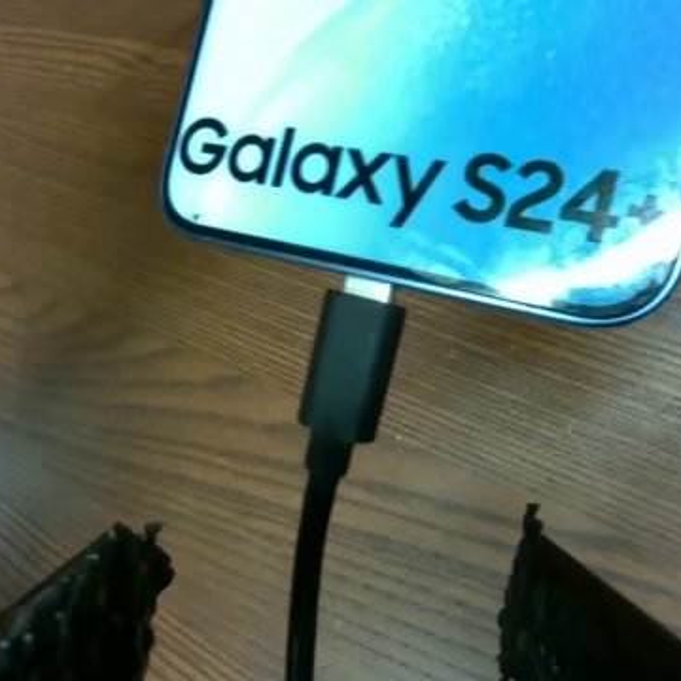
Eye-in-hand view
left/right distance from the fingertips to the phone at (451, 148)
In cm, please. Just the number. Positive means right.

1.7

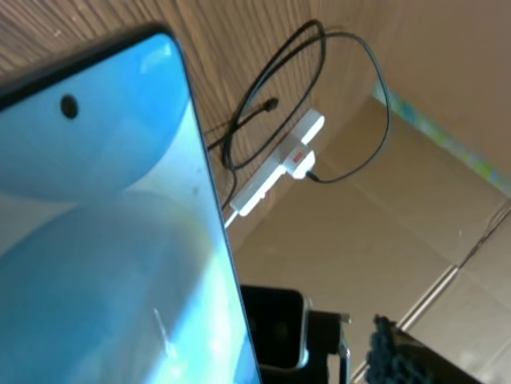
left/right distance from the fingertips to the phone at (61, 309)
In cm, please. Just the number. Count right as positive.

-2.4

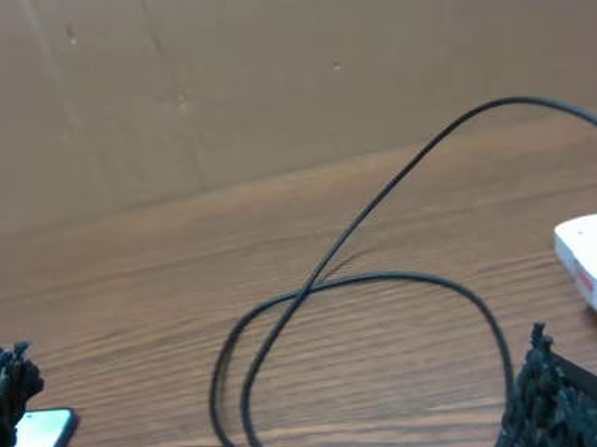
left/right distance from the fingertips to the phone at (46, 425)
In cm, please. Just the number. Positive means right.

-15.9

